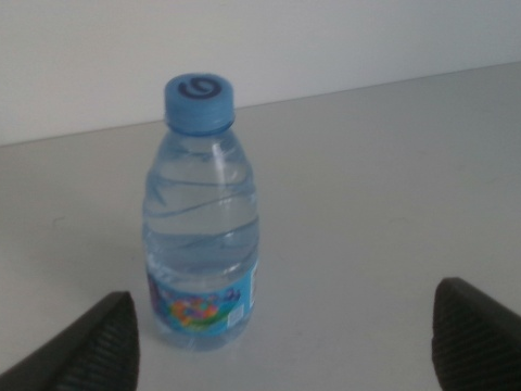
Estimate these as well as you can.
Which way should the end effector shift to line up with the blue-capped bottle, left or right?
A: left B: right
A
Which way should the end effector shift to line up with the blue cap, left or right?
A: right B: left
B
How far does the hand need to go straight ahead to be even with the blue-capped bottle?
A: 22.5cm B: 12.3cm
B
